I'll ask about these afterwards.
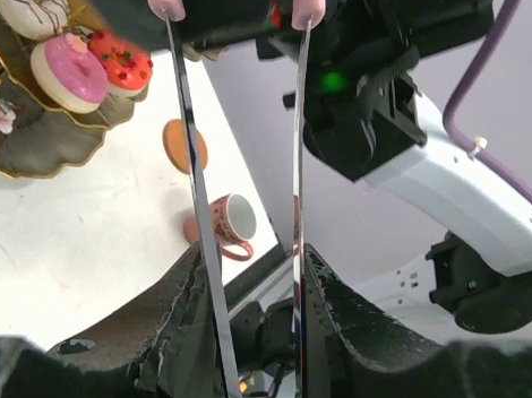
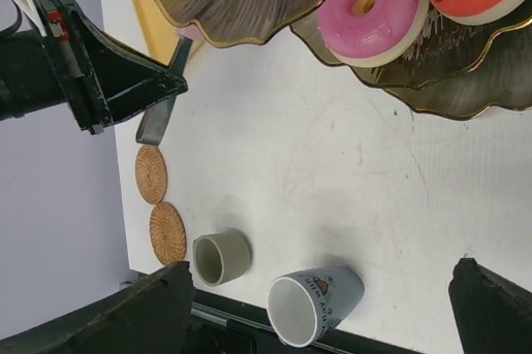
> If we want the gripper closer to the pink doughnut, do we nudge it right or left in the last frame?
right
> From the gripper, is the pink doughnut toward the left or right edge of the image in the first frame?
left
